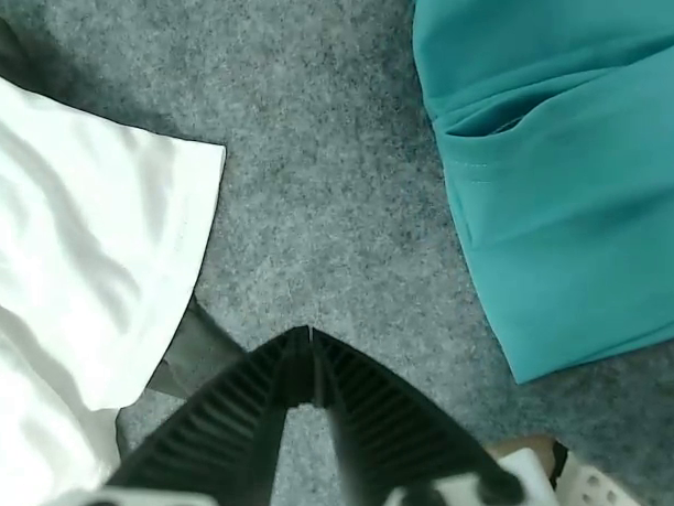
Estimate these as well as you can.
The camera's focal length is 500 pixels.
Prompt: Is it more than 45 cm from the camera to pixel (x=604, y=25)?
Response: No

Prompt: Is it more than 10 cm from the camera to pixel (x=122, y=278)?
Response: Yes

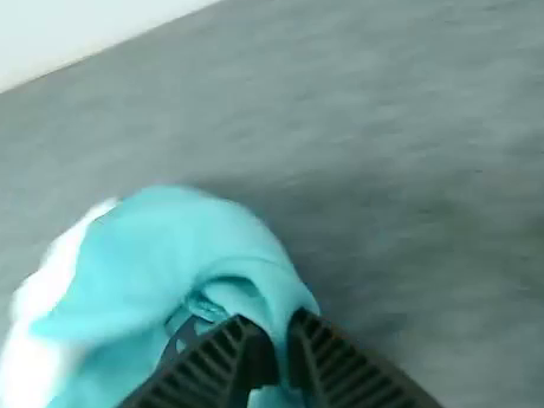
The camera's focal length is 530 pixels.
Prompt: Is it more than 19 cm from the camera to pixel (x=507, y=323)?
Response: Yes

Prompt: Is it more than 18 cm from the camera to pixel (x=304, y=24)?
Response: Yes

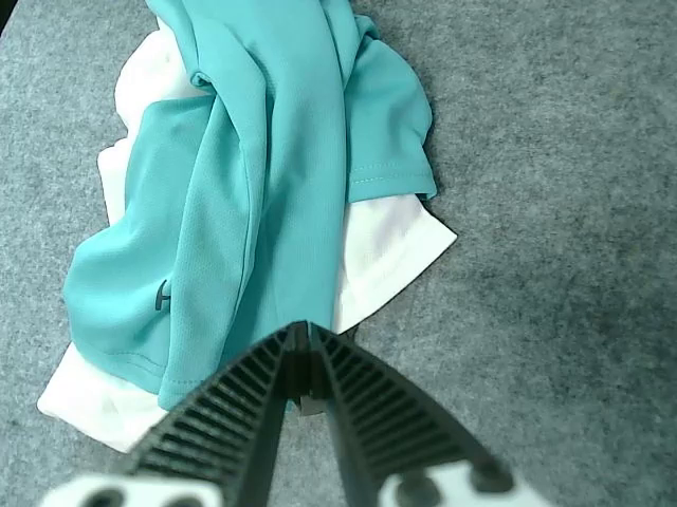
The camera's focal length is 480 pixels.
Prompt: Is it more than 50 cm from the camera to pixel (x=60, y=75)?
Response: No

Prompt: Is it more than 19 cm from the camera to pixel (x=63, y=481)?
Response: Yes

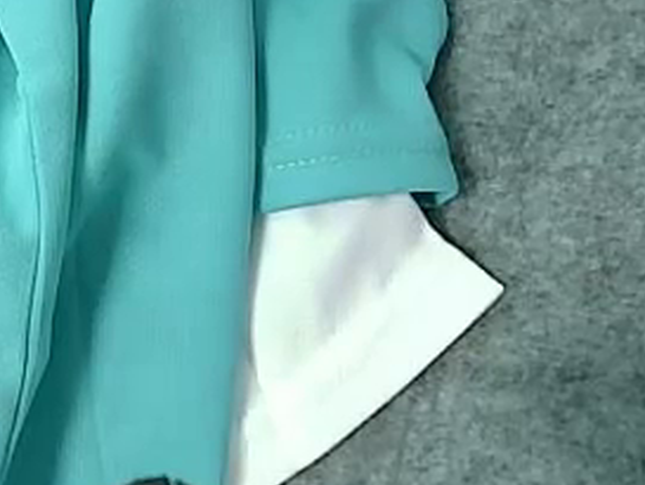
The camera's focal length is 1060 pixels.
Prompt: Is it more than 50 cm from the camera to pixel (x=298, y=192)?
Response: No

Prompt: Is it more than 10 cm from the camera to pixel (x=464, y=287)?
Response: Yes

